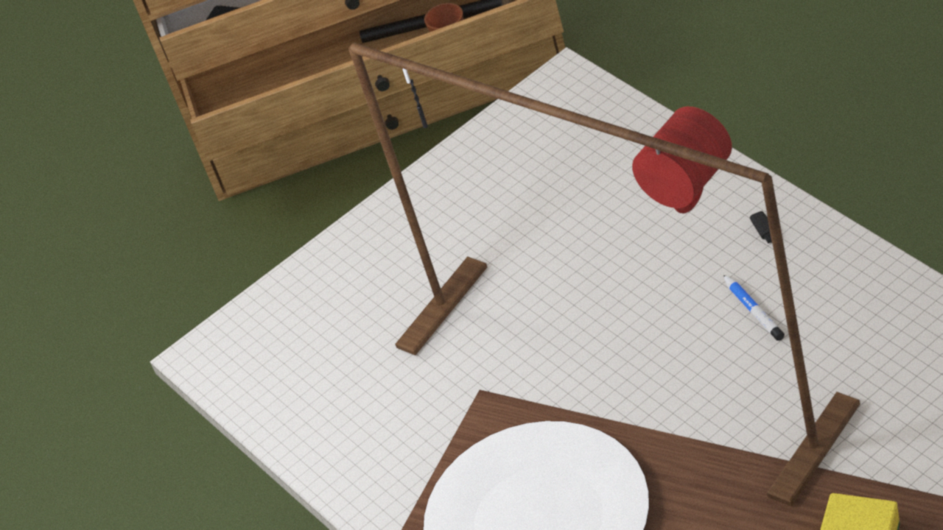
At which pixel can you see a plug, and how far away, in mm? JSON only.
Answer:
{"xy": [762, 225], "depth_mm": 2811}

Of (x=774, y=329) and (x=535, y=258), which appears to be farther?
(x=535, y=258)

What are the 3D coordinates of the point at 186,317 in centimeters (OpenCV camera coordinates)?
(-53.4, 9.9, 425.9)

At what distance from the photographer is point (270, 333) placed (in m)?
2.885

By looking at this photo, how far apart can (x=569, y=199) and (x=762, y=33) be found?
63.74 inches

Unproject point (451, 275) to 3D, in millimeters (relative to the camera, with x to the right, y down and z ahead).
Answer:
(-26, 13, 2868)

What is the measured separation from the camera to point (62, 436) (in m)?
4.122

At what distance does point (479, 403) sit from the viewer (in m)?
2.728

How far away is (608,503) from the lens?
2576mm

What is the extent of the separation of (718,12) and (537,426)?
2.020m

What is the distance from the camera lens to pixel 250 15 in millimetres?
4104

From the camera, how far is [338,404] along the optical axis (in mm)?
2779

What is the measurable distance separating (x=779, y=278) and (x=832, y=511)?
0.283 m

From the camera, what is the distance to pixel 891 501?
2455 mm

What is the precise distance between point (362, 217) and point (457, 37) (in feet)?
3.930

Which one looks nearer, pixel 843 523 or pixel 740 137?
pixel 843 523

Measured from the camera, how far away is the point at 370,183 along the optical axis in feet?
14.428

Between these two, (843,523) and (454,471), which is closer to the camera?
(843,523)
